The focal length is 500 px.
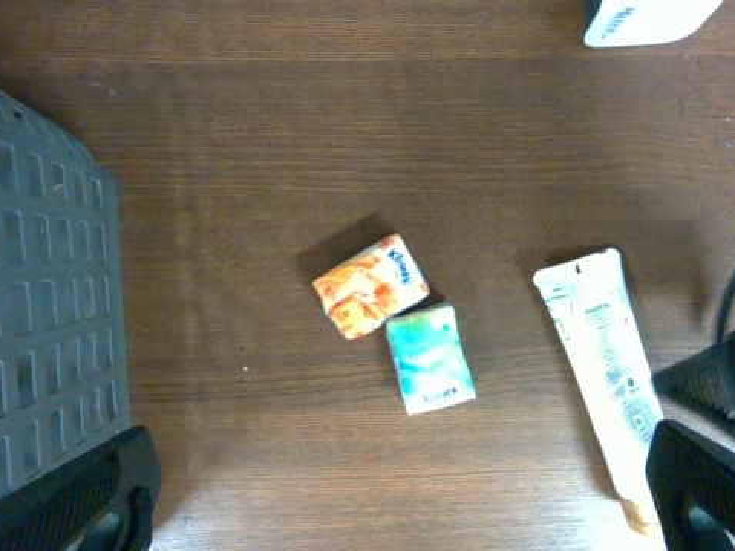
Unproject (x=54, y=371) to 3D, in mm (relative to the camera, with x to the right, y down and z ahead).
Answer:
(-181, 56, 302)

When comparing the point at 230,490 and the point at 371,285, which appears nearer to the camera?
the point at 371,285

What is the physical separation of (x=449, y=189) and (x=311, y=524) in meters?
0.29

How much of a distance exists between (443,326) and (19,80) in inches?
14.97

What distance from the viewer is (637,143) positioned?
1.265 ft

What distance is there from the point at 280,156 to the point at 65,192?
0.15m

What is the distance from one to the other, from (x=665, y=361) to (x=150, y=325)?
0.42 metres

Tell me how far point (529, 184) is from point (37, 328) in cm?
34.4

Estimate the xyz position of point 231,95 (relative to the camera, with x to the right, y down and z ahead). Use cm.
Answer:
(-10.6, -14.2, 40.0)

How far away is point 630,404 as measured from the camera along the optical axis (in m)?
0.38

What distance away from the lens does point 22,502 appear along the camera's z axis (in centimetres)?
7.0

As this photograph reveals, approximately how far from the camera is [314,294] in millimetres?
400

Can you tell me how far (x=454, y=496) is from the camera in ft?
1.31

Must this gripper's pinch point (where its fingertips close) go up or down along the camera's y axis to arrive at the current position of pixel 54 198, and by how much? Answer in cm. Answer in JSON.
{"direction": "up", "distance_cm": 8.1}

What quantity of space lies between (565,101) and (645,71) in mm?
71

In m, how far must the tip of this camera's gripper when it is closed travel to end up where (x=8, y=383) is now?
0.25

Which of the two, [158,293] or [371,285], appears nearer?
[371,285]

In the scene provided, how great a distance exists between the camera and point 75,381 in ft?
1.08

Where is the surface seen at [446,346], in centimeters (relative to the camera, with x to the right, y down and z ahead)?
(5.9, 5.3, 36.5)

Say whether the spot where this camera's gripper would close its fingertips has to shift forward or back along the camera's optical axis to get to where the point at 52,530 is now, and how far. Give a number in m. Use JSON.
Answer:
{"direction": "back", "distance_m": 0.023}

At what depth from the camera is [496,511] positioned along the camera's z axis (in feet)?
1.30

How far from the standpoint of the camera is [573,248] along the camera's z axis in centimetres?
39.0

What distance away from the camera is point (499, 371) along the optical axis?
0.40 m

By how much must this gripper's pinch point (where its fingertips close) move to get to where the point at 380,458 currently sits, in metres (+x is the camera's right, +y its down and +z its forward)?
(0.004, 0.114, 0.306)

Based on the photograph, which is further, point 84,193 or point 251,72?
point 251,72
